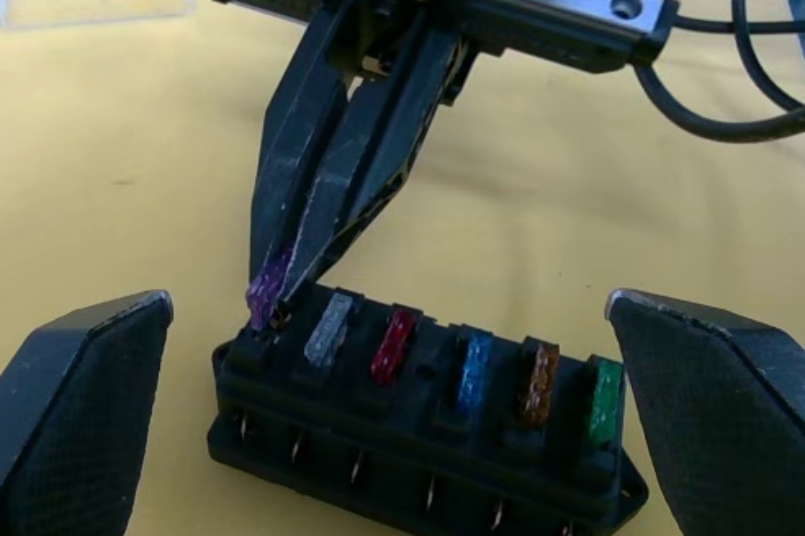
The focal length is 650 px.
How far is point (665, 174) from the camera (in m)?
0.26
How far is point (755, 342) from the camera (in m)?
0.07
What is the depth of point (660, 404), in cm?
8.8
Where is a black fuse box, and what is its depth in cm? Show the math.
Pixel: (375, 427)
Edge pixels: (394, 525), (467, 327)
Size in the image = √((467 - 394)² + (525 - 327)²) = 211 px
Physical size ≈ 4.9 cm
Depth = focal length · physical size / size in the image = 650 · 4.9 / 211 = 15.1 cm
